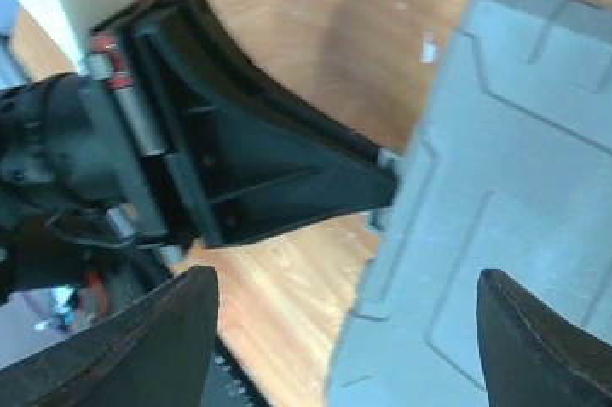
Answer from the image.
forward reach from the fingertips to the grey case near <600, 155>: 2.3 inches
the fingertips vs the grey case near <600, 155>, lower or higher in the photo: lower
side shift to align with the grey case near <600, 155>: 3.0 inches right
